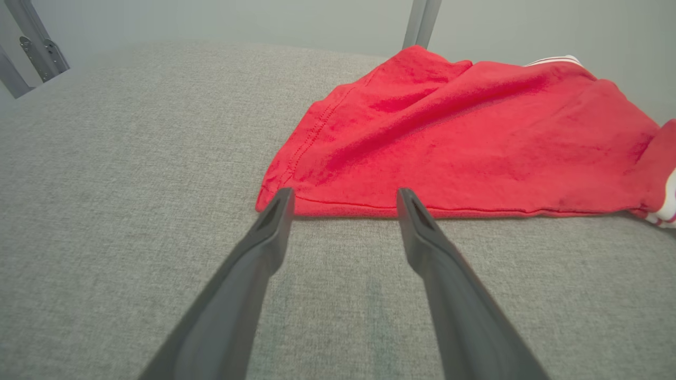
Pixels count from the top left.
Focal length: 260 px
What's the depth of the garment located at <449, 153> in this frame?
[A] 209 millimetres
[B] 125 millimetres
[A] 209 millimetres

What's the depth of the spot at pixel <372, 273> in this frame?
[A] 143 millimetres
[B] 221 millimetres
[A] 143 millimetres

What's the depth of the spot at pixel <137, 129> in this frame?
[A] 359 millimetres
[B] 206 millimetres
[B] 206 millimetres

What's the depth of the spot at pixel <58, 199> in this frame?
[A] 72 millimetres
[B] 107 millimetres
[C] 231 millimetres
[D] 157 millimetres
[D] 157 millimetres

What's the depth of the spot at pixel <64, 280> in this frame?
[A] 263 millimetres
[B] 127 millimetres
[B] 127 millimetres

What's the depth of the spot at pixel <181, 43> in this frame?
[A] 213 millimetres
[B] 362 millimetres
[B] 362 millimetres

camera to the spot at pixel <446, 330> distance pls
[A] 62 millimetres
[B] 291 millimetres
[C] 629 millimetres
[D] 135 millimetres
[A] 62 millimetres

